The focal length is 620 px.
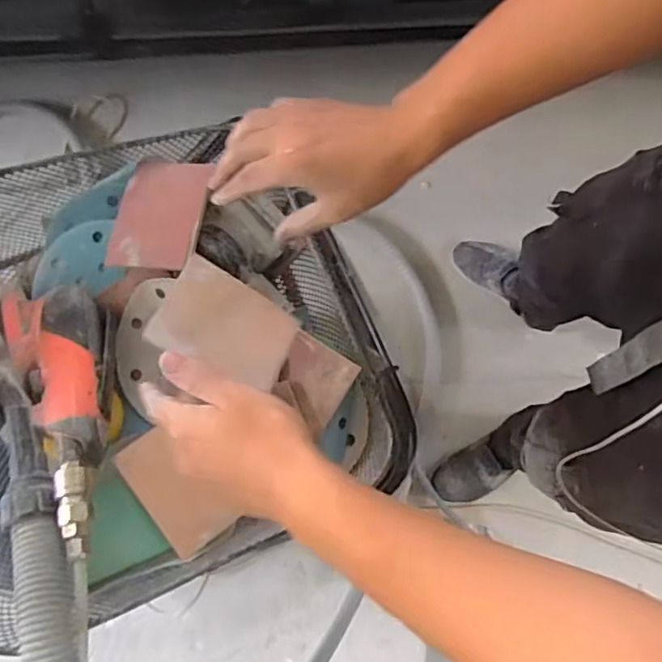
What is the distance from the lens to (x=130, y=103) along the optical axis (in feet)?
4.720

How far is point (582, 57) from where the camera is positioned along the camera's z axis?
38.7 cm

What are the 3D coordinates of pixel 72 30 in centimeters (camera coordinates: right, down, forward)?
(-45.0, -52.3, 107.4)

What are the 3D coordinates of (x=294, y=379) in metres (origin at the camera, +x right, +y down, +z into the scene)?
(-0.030, 0.041, 0.523)

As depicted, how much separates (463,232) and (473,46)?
39.50 inches

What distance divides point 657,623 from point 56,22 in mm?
1188

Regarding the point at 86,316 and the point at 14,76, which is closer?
the point at 86,316

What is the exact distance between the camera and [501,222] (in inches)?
54.69

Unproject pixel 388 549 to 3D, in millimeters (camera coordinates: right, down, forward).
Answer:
(31, 117, 329)

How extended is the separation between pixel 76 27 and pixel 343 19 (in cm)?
46.4

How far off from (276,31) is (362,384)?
2.724 feet

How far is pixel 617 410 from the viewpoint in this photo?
0.606 m

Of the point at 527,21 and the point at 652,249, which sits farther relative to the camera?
the point at 652,249

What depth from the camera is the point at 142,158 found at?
1.792 ft

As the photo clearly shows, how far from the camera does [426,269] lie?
1.350 metres

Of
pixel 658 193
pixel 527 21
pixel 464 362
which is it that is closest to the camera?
pixel 527 21

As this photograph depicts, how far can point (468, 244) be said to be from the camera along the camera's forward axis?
1361 mm

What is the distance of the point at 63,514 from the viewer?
1.419 ft

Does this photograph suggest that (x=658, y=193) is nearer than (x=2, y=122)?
Yes

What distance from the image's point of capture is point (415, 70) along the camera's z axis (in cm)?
134.7

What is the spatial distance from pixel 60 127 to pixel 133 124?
16.3 cm

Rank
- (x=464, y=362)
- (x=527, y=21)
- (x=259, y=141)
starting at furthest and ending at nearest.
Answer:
(x=464, y=362), (x=259, y=141), (x=527, y=21)

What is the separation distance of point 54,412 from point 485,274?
100.6cm
